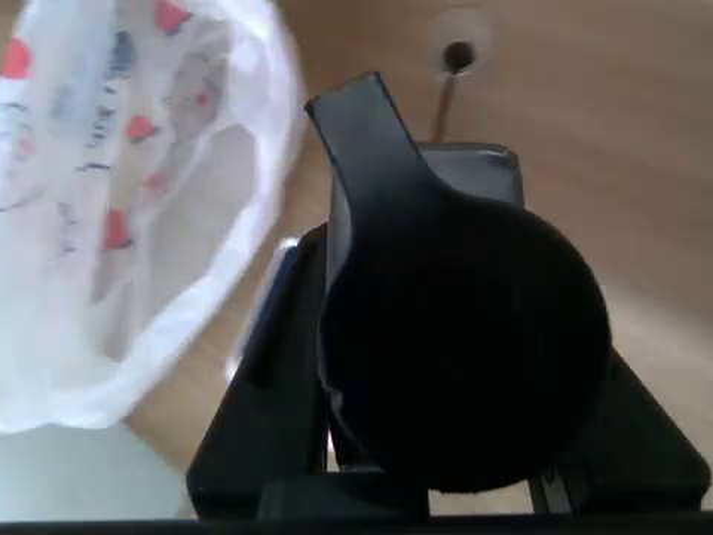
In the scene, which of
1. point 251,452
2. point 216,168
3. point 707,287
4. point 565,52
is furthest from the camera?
point 216,168

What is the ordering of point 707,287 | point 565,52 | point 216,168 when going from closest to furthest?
point 707,287, point 565,52, point 216,168

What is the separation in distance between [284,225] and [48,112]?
7.20 inches

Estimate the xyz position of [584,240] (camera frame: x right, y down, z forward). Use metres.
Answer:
(0.148, -0.018, 0.311)

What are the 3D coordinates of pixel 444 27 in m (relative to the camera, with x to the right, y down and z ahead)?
(0.071, -0.191, 0.382)

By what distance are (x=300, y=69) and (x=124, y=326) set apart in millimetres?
264

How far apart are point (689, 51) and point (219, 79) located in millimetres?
358

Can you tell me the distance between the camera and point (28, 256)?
363 millimetres

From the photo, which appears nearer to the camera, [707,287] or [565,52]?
[707,287]

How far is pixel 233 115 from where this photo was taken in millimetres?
417

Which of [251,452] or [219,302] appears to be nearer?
[251,452]

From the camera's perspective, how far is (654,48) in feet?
1.06

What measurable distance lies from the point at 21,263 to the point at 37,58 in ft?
0.47

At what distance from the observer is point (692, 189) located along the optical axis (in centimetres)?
29.6

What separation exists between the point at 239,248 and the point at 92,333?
7.32 inches

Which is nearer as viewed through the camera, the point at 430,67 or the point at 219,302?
the point at 219,302

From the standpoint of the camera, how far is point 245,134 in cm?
41.2

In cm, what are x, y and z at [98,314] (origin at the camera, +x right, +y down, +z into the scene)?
(-21.9, 4.0, 41.7)

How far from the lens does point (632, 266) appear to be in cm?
29.8

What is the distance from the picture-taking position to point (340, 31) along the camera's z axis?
41.6 centimetres

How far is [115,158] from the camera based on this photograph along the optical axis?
42.1 centimetres

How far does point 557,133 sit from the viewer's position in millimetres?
332

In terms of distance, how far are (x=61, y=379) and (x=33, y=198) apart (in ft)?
0.45
